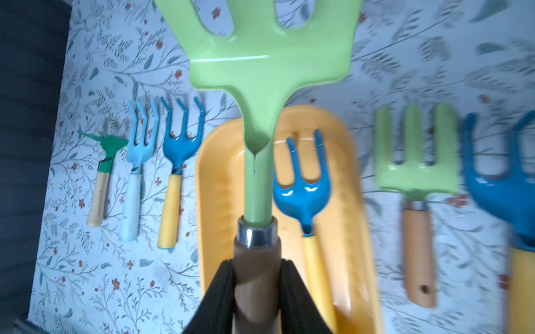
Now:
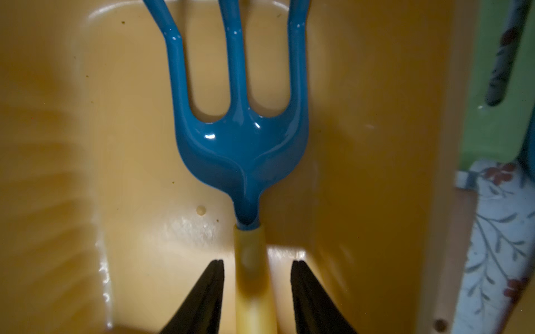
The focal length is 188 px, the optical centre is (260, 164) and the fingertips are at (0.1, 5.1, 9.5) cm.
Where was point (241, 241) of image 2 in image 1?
[305, 243]
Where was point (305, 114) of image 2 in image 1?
[328, 181]
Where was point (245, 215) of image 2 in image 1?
[306, 229]
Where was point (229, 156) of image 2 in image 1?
[295, 202]
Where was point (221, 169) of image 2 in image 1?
[292, 208]
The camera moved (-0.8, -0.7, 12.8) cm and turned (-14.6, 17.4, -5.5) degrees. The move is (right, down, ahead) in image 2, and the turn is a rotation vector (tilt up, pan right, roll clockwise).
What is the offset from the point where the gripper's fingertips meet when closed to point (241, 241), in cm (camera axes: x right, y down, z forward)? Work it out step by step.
Match in image 1: (305, 243)
Lens distortion: small, but non-square pixels can throw off triangulation
Estimated depth ≈ 9.8 cm
Right of the camera ≈ -1.0 cm
Down from the camera ≈ 3.8 cm
Offset = (right, down, depth) − fingertips = (-1.0, 3.8, 9.8) − (0.1, 5.1, 9.5) = (-1.1, -1.3, 0.3) cm
Would closing now pinch that exact spot? maybe
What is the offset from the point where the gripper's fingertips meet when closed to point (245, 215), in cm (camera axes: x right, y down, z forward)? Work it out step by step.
Match in image 1: (306, 229)
Lens distortion: small, but non-square pixels can throw off triangulation
Estimated depth ≈ 10.2 cm
Right of the camera ≈ -0.8 cm
Down from the camera ≈ 2.6 cm
Offset = (right, down, depth) − fingertips = (-0.8, 2.6, 10.2) − (0.1, 5.1, 9.5) = (-0.9, -2.5, 0.7) cm
Would closing now pinch that exact spot? no
